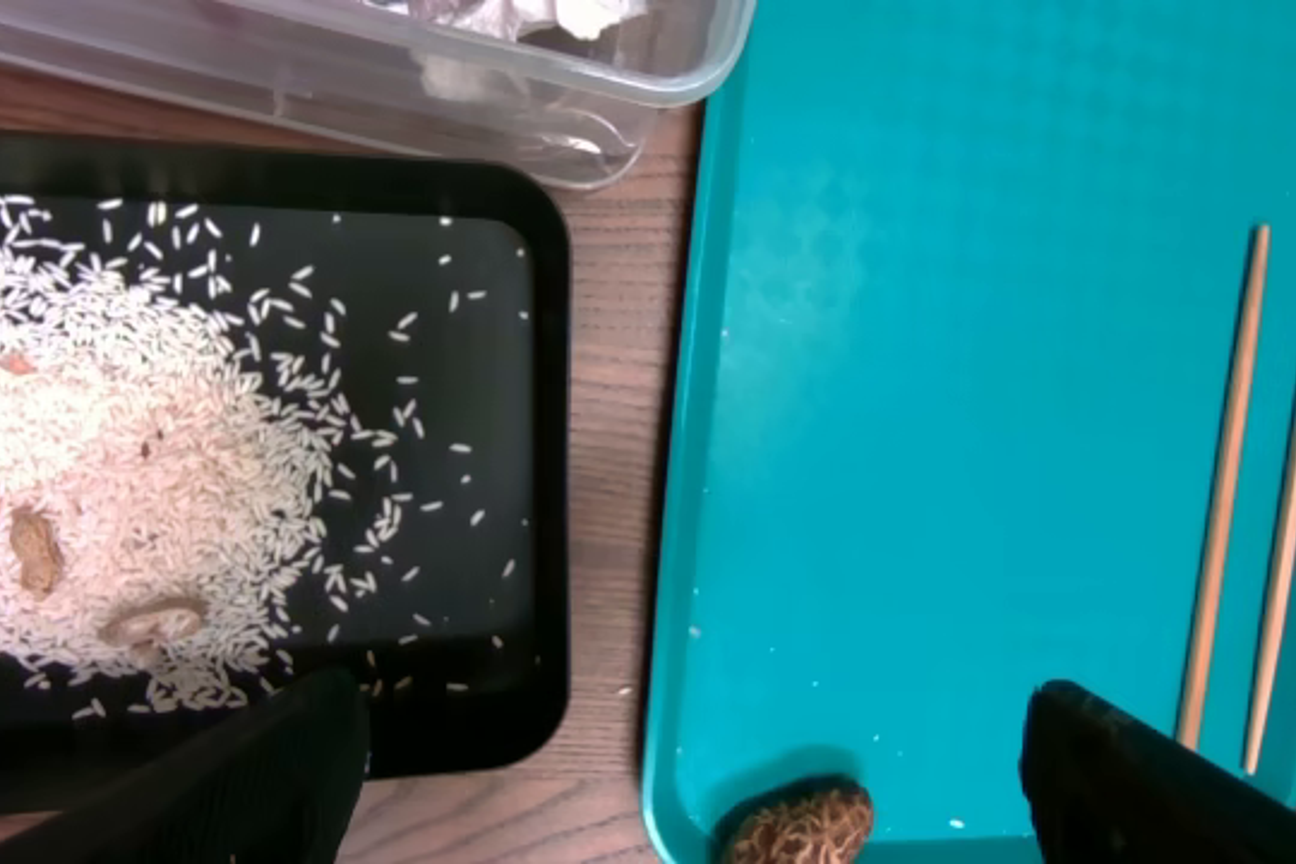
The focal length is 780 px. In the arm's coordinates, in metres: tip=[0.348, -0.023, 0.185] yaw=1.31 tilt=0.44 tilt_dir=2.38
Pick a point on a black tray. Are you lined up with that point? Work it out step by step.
Black tray: at (20, 759)
Spot straight below the gripper: (577, 490)
Gap right in the picture ≈ -0.173 m
Gap up in the picture ≈ -0.080 m
Picture right, in the arm's axes = (cos(yaw), sin(yaw)) = (cos(1.31), sin(1.31)) = (0.258, 0.966)
Picture up, in the arm's axes = (-sin(yaw), cos(yaw)) = (-0.966, 0.258)
Move = gap right × picture right + gap up × picture up = -0.173 × (0.258, 0.966) + (-0.080) × (-0.966, 0.258) = (0.033, -0.188) m
Target = tip + move = (0.348, -0.023) + (0.033, -0.188) = (0.381, -0.211) m
Length of the move = √(0.033² + (-0.188)²) = 0.191 m
Lined up (within 0.02 m)? 0.191 ≥ 0.02, so no
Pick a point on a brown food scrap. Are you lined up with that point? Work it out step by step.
Brown food scrap: at (32, 536)
Spot straight below the gripper: (577, 490)
Gap right in the picture ≈ -0.167 m
Gap up in the picture ≈ -0.009 m
Picture right, in the arm's axes = (cos(yaw), sin(yaw)) = (cos(1.31), sin(1.31)) = (0.258, 0.966)
Picture up, in the arm's axes = (-sin(yaw), cos(yaw)) = (-0.966, 0.258)
Move = gap right × picture right + gap up × picture up = -0.167 × (0.258, 0.966) + (-0.009) × (-0.966, 0.258) = (-0.034, -0.164) m
Target = tip + move = (0.348, -0.023) + (-0.034, -0.164) = (0.314, -0.187) m
Length of the move = √((-0.034)² + (-0.164)²) = 0.167 m
Lined up (within 0.02 m)? 0.167 ≥ 0.02, so no
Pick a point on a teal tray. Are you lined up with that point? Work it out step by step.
Teal tray: at (997, 169)
Spot straight below the gripper: (577, 490)
Gap right in the picture ≈ 0.162 m
Gap up in the picture ≈ 0.124 m
Picture right, in the arm's axes = (cos(yaw), sin(yaw)) = (cos(1.31), sin(1.31)) = (0.258, 0.966)
Picture up, in the arm's axes = (-sin(yaw), cos(yaw)) = (-0.966, 0.258)
Move = gap right × picture right + gap up × picture up = 0.162 × (0.258, 0.966) + 0.124 × (-0.966, 0.258) = (-0.078, 0.188) m
Target = tip + move = (0.348, -0.023) + (-0.078, 0.188) = (0.270, 0.165) m
Length of the move = √((-0.078)² + 0.188²) = 0.204 m
Lined up (within 0.02 m)? 0.204 ≥ 0.02, so no
